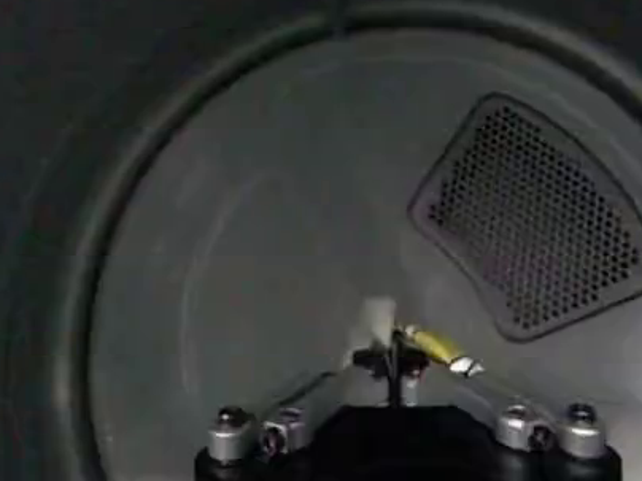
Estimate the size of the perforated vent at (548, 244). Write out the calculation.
Real size ≈ 19.2 cm
Endpoints: (460, 131), (600, 310)
Size in pixels = √((600 − 460)² + (310 − 131)²) = 227 px
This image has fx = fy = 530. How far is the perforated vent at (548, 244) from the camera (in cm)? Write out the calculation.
Depth = focal length × real size ÷ size in pixels = 530 × 19.2 ÷ 227 = 44.8 cm
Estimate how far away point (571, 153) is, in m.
0.445
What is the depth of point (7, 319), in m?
0.411
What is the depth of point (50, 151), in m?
0.412
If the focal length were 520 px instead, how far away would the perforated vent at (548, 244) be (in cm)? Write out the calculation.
Depth = focal length × real size ÷ size in pixels = 520 × 19.2 ÷ 227 = 44.0 cm
